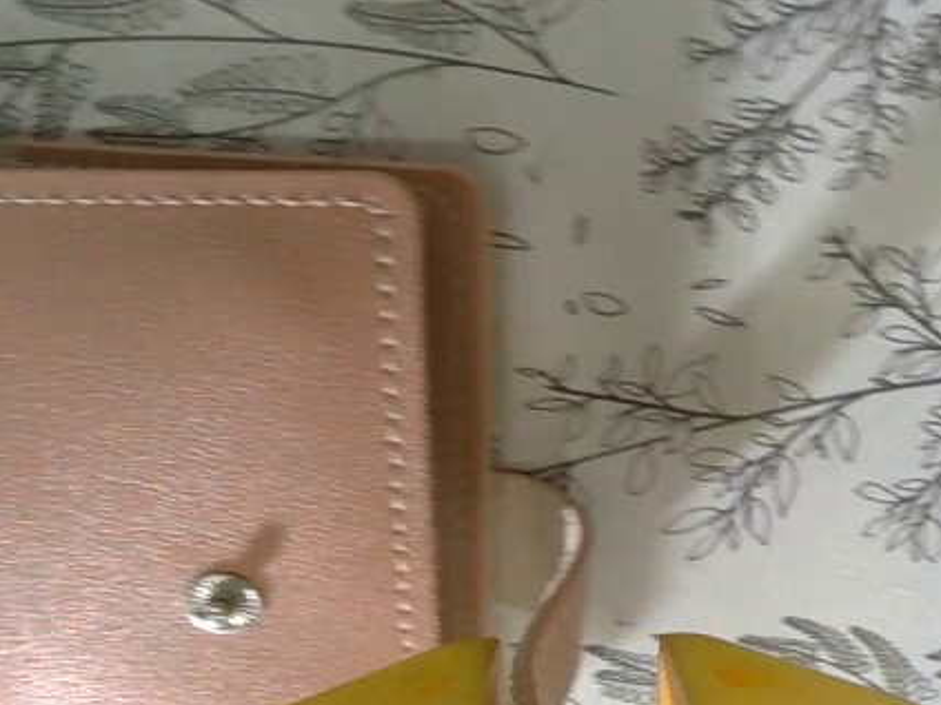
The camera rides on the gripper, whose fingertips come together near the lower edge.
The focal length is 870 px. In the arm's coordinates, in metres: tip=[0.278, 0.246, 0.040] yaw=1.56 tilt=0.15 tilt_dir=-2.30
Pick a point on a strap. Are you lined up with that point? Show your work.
Strap: pixel (544, 528)
Spot straight below the gripper: (602, 540)
Offset right in the picture ≈ -0.008 m
Offset up in the picture ≈ 0.001 m
Picture right, in the arm's axes = (cos(yaw), sin(yaw)) = (cos(1.56), sin(1.56)) = (0.011, 1.000)
Picture up, in the arm's axes = (-sin(yaw), cos(yaw)) = (-1.000, 0.011)
Move = offset right × picture right + offset up × picture up = -0.008 × (0.011, 1.000) + 0.001 × (-1.000, 0.011) = (-0.001, -0.008) m
Target = tip + move = (0.278, 0.246) + (-0.001, -0.008) = (0.277, 0.238) m
Distance to move = √((-0.001)² + (-0.008)²) = 0.008 m
Lined up (within 0.02 m)? 0.008 < 0.02, so yes
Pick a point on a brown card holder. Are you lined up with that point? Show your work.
Brown card holder: pixel (174, 384)
Spot straight below the gripper: (602, 540)
Offset right in the picture ≈ -0.046 m
Offset up in the picture ≈ 0.030 m
Picture right, in the arm's axes = (cos(yaw), sin(yaw)) = (cos(1.56), sin(1.56)) = (0.011, 1.000)
Picture up, in the arm's axes = (-sin(yaw), cos(yaw)) = (-1.000, 0.011)
Move = offset right × picture right + offset up × picture up = -0.046 × (0.011, 1.000) + 0.030 × (-1.000, 0.011) = (-0.031, -0.046) m
Target = tip + move = (0.278, 0.246) + (-0.031, -0.046) = (0.247, 0.200) m
Distance to move = √((-0.031)² + (-0.046)²) = 0.055 m
Lined up (within 0.02 m)? 0.055 ≥ 0.02, so no
